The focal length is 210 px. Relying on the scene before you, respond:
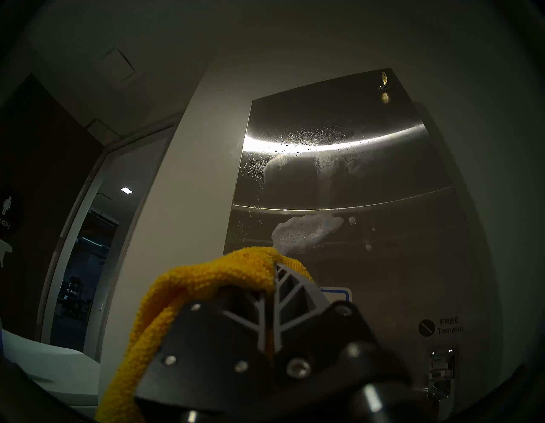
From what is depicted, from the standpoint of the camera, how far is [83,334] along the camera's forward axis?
2.683 metres

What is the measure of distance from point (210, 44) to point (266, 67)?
872mm

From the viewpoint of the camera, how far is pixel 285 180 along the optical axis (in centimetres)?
31.2

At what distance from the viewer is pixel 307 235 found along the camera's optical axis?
0.256 meters

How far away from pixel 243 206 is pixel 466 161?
36.5 centimetres

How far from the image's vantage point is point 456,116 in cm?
32.1

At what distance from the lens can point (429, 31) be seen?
1.608ft

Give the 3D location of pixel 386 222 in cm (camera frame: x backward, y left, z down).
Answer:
(-22.9, -13.5, 1.5)

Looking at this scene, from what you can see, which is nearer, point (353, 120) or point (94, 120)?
point (353, 120)

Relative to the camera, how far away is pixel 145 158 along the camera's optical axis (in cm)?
227.7

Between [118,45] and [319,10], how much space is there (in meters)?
1.347

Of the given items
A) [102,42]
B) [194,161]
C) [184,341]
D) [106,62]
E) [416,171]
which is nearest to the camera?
[184,341]

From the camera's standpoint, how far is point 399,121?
0.957 feet

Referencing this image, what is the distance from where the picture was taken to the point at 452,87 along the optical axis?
0.357 m

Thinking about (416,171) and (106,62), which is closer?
(416,171)

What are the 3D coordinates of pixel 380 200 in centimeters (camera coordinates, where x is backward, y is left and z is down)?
(-24.4, -13.6, -1.1)

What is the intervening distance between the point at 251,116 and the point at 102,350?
1.884ft

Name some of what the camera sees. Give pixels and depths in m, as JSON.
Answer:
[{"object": "blue-bordered label", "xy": [339, 294], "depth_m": 0.211}]
